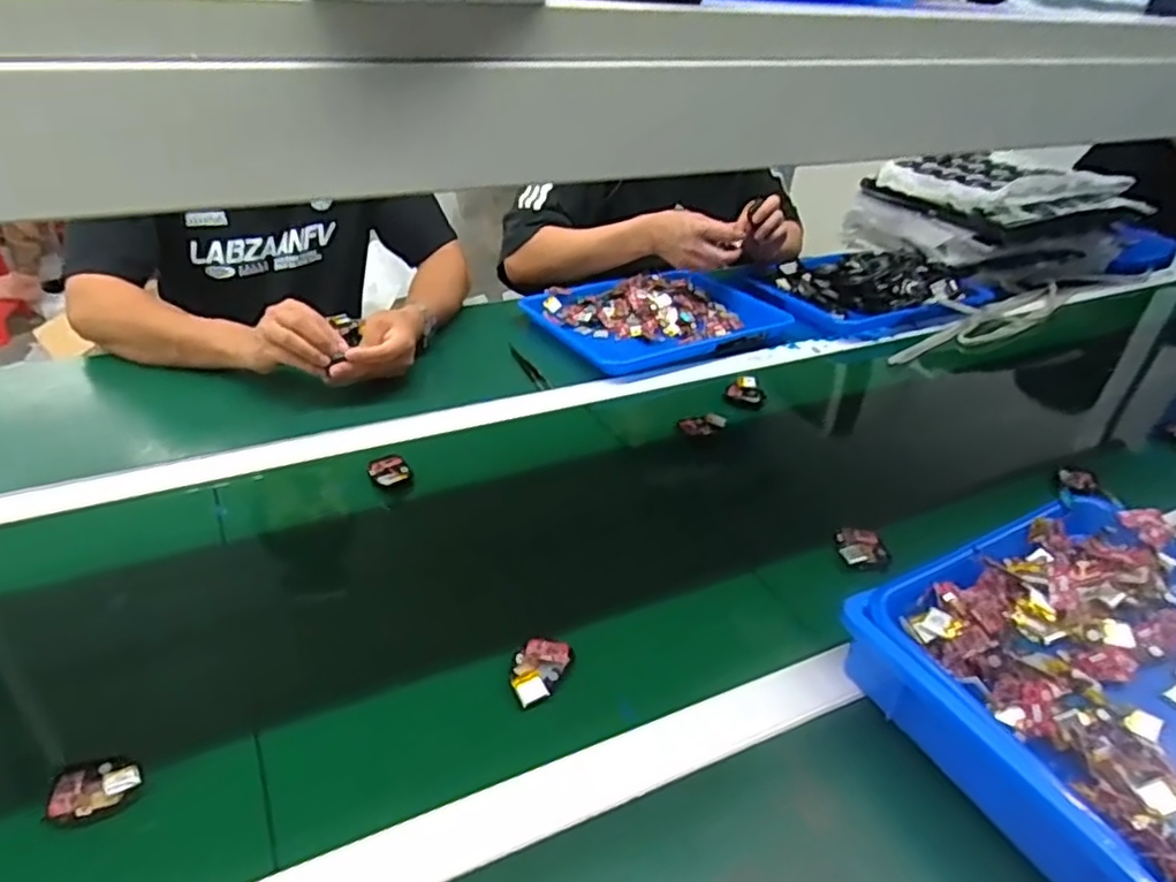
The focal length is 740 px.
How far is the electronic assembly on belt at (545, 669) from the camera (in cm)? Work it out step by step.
Edges: (564, 641), (522, 708)
Real size ≈ 5.6 cm
Size in the image = √((564 − 522)² + (708 − 641)²) = 79 px
Distance = focal length × real size / size in the image = 740 × 5.6 / 79 = 52.5 cm
